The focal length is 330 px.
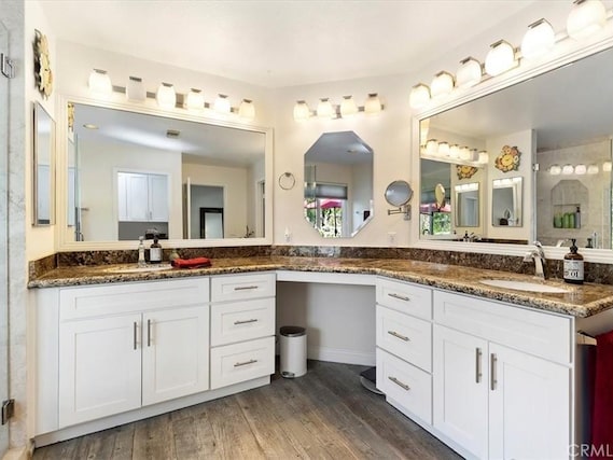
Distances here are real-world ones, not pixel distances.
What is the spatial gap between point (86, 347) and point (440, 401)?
1840 millimetres

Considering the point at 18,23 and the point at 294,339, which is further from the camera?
the point at 294,339

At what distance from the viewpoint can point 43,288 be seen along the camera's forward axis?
5.52 ft

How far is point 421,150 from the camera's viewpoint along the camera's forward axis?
2470 millimetres

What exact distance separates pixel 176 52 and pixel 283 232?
1.52 metres

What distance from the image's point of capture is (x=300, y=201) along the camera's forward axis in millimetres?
2805

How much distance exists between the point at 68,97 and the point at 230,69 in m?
1.08

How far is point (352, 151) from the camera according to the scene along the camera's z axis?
2.71m

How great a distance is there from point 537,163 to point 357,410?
1.76 m

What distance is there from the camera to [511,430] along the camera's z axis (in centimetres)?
132

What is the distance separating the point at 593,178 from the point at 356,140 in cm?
160

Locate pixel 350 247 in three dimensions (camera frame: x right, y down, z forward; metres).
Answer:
(0.36, 0.14, 2.69)

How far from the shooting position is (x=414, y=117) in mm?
2516

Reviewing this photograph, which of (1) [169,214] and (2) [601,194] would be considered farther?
(1) [169,214]

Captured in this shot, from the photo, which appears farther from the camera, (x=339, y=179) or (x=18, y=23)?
(x=339, y=179)

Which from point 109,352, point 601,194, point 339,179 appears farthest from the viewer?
point 339,179

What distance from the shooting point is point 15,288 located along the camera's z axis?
1599 mm

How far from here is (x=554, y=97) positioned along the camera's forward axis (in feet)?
5.51

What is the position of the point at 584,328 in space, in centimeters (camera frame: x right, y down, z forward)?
(101, 36, 116)

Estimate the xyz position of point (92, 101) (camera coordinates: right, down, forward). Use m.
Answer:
(-1.41, -0.85, 2.24)

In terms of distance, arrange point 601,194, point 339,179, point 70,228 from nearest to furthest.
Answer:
point 601,194 → point 70,228 → point 339,179

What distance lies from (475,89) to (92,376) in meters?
2.77

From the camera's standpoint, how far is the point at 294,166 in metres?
2.82
